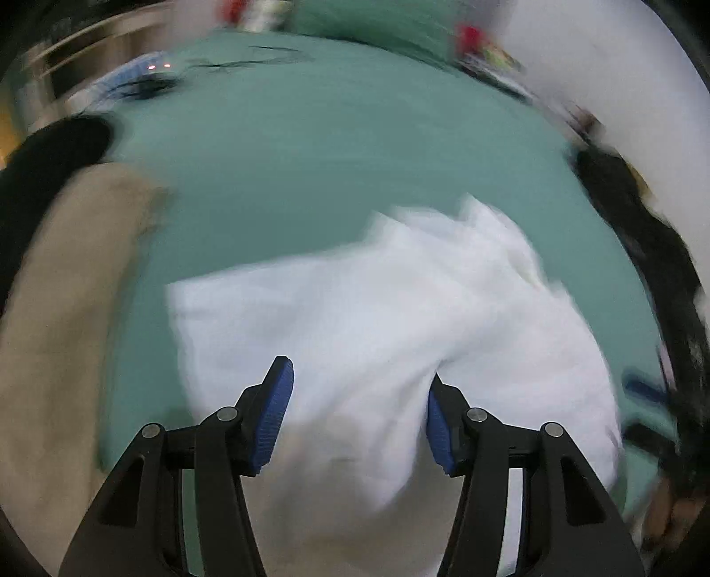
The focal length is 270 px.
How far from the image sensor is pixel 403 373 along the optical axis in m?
0.13

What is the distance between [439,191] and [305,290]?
0.17 m

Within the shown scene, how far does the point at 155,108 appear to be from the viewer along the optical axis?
24.9 cm

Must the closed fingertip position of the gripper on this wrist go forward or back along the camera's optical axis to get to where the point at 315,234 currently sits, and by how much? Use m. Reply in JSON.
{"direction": "forward", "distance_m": 0.055}

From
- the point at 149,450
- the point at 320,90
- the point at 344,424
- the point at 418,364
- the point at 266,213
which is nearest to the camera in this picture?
the point at 149,450

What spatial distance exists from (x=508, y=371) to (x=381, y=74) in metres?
0.60

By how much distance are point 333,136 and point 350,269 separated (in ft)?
0.58

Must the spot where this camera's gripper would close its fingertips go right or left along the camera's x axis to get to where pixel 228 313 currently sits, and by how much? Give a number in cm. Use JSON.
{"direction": "left", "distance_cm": 6.9}

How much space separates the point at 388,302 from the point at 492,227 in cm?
13.9

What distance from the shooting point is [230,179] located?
0.644ft

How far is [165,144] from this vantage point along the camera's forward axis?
0.21m

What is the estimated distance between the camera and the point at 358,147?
0.26m

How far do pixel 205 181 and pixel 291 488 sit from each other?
0.735 feet

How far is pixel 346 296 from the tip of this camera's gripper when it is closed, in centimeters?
4.1

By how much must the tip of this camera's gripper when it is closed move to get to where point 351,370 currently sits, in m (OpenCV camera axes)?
(0.000, 0.005, 0.002)

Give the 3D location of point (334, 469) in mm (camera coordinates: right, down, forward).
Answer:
(-8, 82, 105)

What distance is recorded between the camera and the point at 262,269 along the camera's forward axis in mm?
162

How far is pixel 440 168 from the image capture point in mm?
272

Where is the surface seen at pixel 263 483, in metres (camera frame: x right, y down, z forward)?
(-0.041, 0.089, 0.099)

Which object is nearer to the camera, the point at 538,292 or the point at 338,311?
the point at 338,311

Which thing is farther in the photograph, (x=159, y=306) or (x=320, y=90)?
(x=320, y=90)

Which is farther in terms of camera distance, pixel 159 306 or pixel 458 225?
pixel 458 225

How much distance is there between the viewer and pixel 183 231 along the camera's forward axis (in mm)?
163

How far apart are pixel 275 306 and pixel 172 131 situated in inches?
10.33

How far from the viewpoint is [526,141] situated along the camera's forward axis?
0.46 metres

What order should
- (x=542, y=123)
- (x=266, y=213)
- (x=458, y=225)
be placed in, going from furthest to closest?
(x=542, y=123) → (x=458, y=225) → (x=266, y=213)

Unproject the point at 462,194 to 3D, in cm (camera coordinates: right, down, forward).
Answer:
(11.3, -9.9, 25.5)
